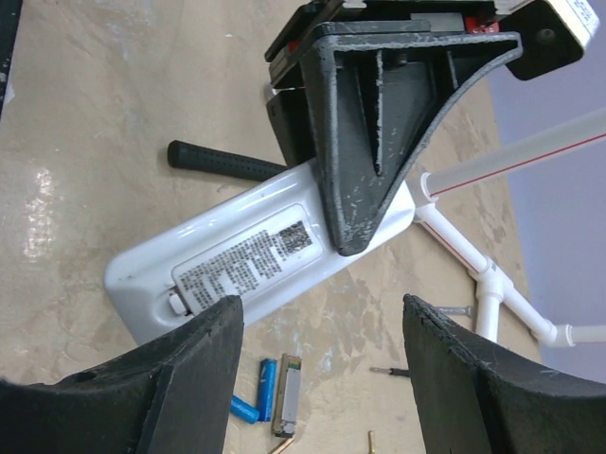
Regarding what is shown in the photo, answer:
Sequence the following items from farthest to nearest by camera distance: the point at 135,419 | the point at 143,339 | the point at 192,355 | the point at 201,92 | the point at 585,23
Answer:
the point at 201,92
the point at 585,23
the point at 143,339
the point at 192,355
the point at 135,419

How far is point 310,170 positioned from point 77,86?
0.634 ft

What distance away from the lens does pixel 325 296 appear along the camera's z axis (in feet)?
1.189

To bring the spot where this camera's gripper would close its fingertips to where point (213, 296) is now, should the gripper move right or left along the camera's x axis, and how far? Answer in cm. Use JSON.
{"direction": "left", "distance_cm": 4.0}

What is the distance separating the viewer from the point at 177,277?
147 mm

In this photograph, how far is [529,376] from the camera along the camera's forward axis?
0.231ft

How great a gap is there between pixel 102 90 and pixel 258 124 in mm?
125

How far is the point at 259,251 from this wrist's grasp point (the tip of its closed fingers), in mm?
32

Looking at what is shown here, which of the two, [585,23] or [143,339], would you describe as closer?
[143,339]

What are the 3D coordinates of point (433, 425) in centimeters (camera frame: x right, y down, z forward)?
(3.2, 4.9, 9.9)

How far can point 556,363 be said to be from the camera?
2.068ft

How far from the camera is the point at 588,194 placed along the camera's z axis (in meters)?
0.635

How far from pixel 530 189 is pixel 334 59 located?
0.681m

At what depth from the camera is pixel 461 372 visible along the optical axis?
7.9 centimetres

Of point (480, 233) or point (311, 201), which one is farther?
point (480, 233)

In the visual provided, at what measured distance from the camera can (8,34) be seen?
0.258 meters

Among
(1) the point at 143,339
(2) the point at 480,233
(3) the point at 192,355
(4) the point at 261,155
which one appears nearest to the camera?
(3) the point at 192,355

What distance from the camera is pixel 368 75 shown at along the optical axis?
0.518 ft

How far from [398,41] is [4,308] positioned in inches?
9.07

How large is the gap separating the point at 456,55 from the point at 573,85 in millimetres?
668

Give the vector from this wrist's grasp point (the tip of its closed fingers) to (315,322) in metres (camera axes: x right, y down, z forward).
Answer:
(0.004, 0.053, 0.201)

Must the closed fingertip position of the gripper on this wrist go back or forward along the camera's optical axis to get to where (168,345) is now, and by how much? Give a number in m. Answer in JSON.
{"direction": "back", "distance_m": 0.054}

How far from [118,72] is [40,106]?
60 mm

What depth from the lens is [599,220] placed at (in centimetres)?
61.6

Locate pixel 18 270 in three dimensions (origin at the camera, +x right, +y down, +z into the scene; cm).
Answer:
(-15.2, 2.4, 22.8)

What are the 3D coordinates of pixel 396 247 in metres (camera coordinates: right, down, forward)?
(0.103, 0.022, 0.447)

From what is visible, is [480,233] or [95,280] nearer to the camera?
[95,280]
